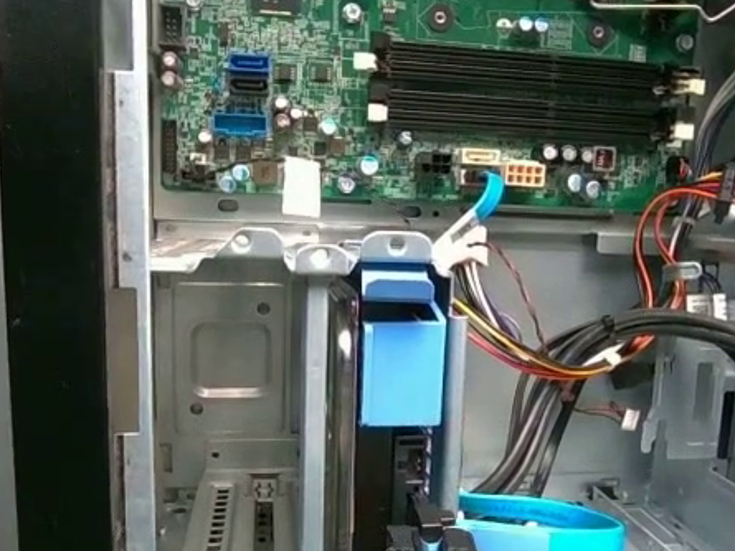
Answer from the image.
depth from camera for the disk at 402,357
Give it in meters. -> approx. 0.160 m
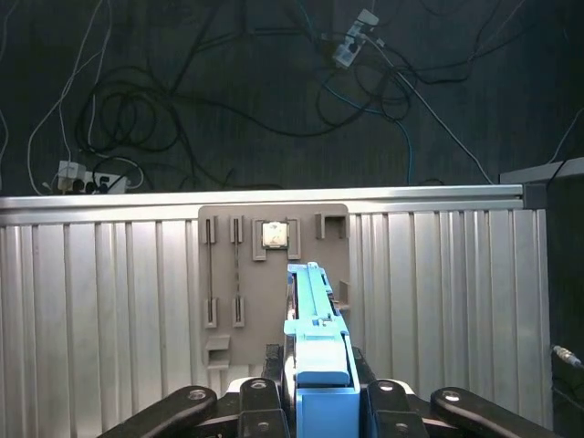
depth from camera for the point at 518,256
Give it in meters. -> approx. 0.540 m
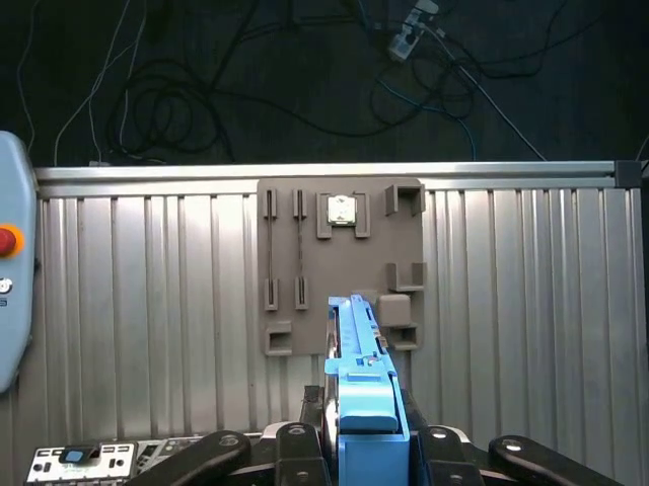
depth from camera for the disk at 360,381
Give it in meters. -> approx. 0.123 m
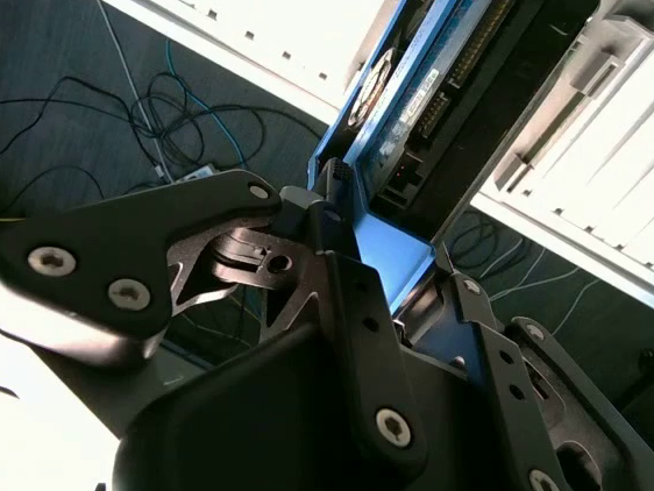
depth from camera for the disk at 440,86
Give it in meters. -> approx. 0.123 m
